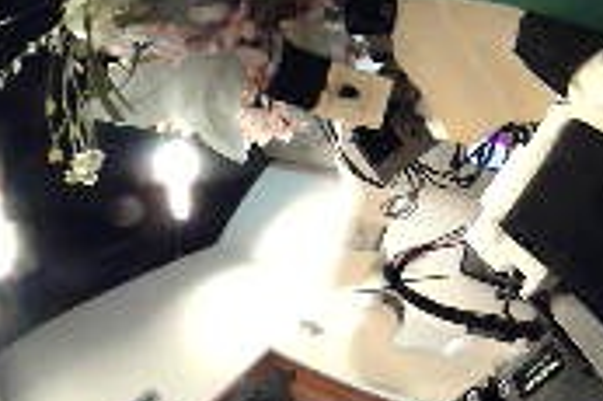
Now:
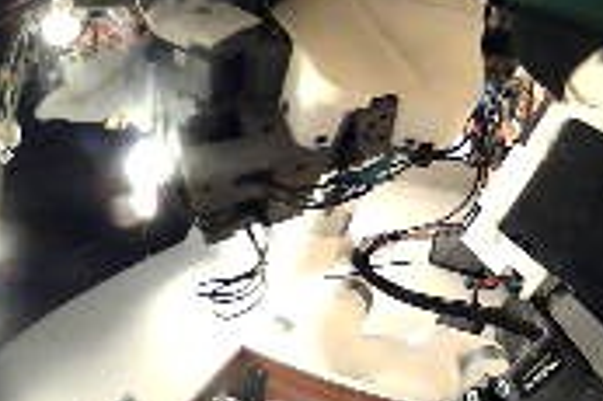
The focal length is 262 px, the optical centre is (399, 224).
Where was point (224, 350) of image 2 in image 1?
[252, 351]
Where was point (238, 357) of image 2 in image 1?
[265, 359]
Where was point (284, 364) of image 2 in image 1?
[311, 368]
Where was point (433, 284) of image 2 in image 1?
[466, 297]
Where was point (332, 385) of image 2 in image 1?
[360, 392]
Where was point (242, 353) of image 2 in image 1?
[269, 356]
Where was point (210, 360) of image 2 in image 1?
[237, 361]
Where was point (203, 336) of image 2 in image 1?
[231, 337]
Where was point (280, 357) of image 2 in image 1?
[307, 361]
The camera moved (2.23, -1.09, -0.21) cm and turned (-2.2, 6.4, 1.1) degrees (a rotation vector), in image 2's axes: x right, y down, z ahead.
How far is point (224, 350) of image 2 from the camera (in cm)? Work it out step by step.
Match in image 1: (252, 351)
Lens distortion: too large to triangulate
Depth by eye: about 146.2 cm
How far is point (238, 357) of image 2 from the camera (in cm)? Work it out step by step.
Match in image 1: (265, 359)
Lens distortion: too large to triangulate
Depth by eye: about 143.6 cm
